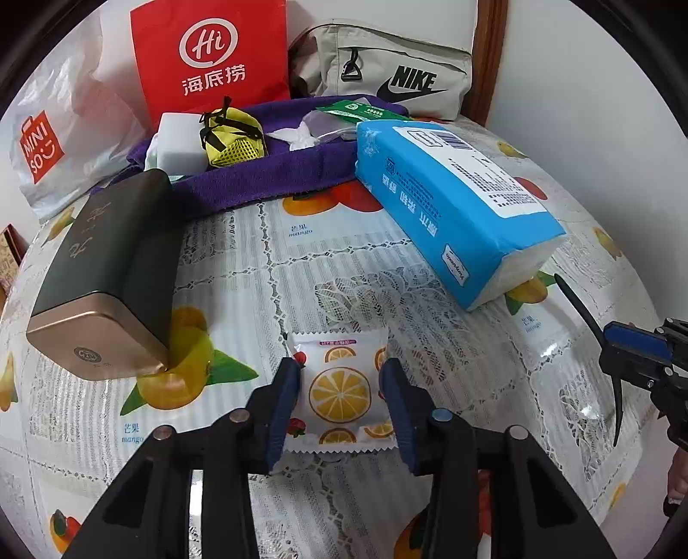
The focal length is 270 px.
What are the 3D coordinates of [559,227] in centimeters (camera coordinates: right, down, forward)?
(14.4, -4.7, 12.4)

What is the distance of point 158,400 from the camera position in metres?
0.11

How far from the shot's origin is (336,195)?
208mm

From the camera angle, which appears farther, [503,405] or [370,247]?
[370,247]

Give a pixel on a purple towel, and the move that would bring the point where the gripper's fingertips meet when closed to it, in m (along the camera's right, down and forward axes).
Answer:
(275,176), offset (-0.049, -0.129, 0.055)

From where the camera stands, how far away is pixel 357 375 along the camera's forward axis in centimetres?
12.0

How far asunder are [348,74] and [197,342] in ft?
1.39

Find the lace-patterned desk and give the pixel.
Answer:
(301,275)

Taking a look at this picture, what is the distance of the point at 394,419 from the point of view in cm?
8.9

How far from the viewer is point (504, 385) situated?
0.396ft

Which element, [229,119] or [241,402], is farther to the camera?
[229,119]

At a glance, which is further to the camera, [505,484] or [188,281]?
[188,281]

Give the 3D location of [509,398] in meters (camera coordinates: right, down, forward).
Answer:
(0.094, 0.055, 0.117)

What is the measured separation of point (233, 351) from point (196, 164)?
0.581 feet

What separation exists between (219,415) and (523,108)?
767mm

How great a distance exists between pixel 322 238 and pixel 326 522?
0.554 ft

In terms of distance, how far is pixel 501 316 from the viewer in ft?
0.48

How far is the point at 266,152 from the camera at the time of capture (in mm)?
234

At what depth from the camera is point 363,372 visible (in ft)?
0.40
